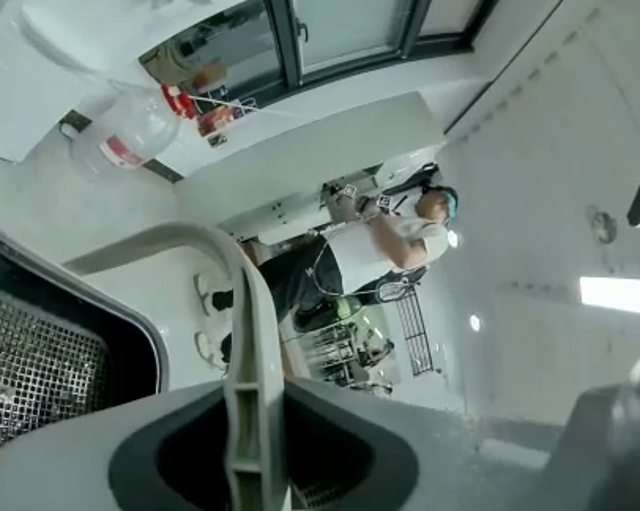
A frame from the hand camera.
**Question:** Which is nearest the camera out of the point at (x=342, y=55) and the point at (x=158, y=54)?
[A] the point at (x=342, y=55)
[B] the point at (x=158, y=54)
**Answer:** B

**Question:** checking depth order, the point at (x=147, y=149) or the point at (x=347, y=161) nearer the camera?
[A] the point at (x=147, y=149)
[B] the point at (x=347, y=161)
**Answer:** A

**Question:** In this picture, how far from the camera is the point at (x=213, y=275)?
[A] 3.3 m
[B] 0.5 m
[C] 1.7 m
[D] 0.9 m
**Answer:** C

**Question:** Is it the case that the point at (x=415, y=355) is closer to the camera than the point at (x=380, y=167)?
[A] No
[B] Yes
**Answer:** A

